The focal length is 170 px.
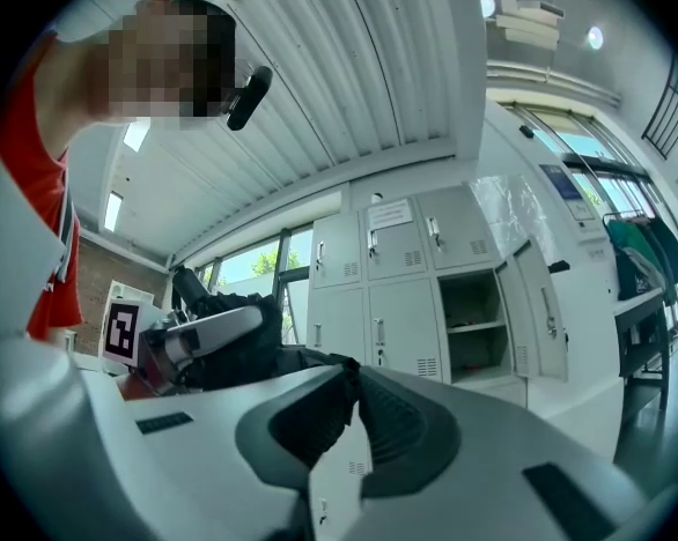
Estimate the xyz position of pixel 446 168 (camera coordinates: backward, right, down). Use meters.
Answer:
(-1.327, 0.972, -0.964)

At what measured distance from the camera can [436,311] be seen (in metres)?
0.596

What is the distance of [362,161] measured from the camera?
1628 millimetres

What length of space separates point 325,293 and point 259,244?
2011mm

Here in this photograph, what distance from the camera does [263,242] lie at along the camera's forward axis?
2.421m

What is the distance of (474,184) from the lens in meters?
0.791

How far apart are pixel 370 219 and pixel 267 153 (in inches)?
59.21

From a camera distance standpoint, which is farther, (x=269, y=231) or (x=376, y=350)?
(x=269, y=231)

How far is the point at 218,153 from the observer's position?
150.3 centimetres

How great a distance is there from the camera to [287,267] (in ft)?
6.879

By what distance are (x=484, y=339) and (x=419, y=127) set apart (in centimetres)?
185.7

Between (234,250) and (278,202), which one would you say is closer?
(278,202)

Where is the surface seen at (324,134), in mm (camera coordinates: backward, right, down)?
(-1454, -155, -1308)

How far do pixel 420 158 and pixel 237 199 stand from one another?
2258 mm

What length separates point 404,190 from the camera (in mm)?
1409

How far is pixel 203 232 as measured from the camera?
2.690 meters

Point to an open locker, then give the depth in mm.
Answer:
(477, 318), 811 mm

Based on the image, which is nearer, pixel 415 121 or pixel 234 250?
pixel 415 121
